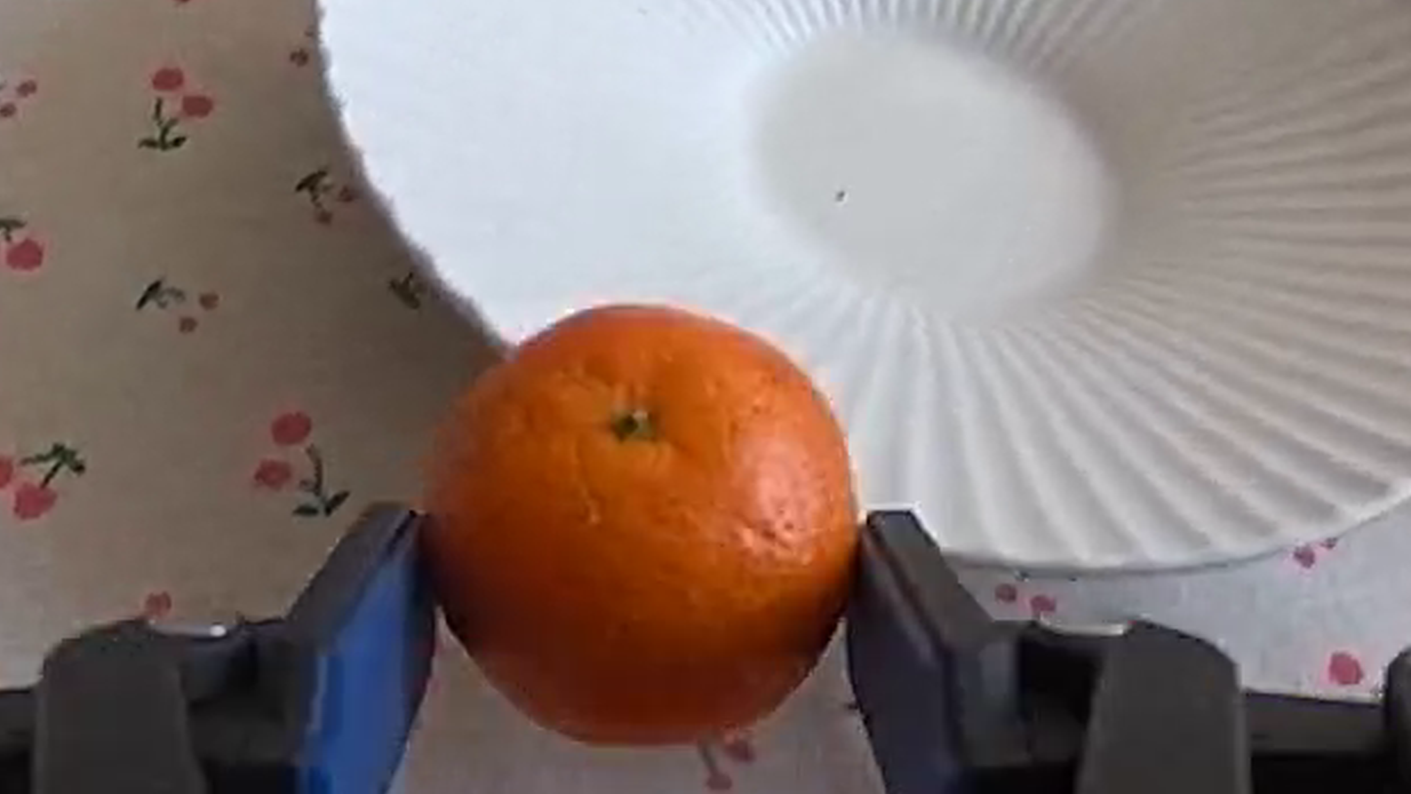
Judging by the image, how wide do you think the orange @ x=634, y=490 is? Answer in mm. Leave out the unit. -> 37
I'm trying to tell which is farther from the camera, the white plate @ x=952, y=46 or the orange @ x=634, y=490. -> white plate
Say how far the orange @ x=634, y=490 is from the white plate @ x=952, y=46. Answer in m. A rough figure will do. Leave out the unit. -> 0.20
